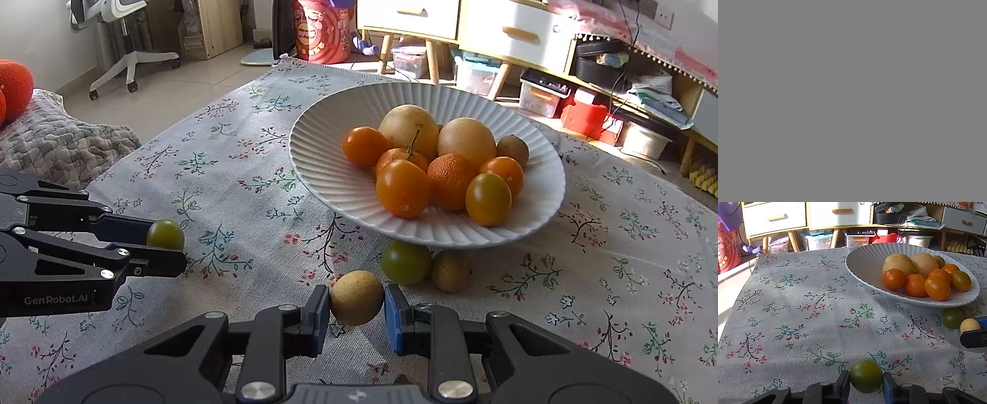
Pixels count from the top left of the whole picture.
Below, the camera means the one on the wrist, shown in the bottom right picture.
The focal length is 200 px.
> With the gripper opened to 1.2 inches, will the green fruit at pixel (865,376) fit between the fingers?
Yes
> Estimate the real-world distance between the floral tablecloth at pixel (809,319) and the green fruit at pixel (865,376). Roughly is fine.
The distance separating the floral tablecloth at pixel (809,319) and the green fruit at pixel (865,376) is roughly 4 inches.
